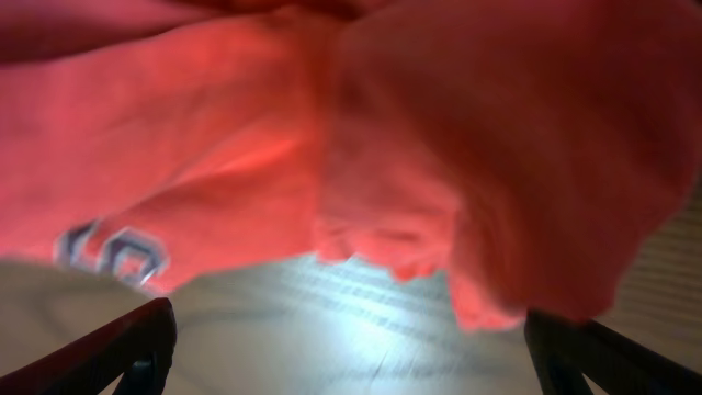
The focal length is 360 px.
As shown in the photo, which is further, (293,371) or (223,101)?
(293,371)

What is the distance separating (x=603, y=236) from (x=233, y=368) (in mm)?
198

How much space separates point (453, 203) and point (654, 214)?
7.1cm

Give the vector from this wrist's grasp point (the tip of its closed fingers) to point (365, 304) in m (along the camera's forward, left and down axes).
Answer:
(0.084, -0.009, 0.020)

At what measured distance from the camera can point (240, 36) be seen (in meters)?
0.13

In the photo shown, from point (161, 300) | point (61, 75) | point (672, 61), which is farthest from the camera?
point (61, 75)

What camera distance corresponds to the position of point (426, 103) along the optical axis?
0.12 meters

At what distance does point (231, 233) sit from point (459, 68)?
112 millimetres

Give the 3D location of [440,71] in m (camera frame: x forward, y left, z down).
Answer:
(0.119, -0.031, -0.042)

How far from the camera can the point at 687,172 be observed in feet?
0.39

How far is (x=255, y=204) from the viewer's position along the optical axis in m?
0.15

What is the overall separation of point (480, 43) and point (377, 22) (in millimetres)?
35

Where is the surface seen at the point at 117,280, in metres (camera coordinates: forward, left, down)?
(0.213, 0.139, 0.051)

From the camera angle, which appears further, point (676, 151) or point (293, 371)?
point (293, 371)

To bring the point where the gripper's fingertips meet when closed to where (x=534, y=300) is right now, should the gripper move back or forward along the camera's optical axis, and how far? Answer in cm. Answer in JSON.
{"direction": "forward", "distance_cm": 2.0}

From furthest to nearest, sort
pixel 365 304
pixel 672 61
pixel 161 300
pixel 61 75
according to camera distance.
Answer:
pixel 365 304
pixel 61 75
pixel 672 61
pixel 161 300

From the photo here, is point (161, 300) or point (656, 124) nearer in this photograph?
point (161, 300)

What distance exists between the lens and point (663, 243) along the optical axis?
0.462 feet

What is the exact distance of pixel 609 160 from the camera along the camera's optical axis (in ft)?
0.39

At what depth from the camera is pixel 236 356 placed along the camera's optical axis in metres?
0.21

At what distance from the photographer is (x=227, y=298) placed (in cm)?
19.8

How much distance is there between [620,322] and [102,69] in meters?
0.24

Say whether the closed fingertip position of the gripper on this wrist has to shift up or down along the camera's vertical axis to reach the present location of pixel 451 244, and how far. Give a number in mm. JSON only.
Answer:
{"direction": "up", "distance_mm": 18}

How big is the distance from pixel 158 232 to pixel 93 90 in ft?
0.20

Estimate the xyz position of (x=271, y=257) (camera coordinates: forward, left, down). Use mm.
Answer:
(163, 35, 28)

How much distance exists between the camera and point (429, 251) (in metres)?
0.13

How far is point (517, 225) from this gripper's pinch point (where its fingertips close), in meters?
0.07
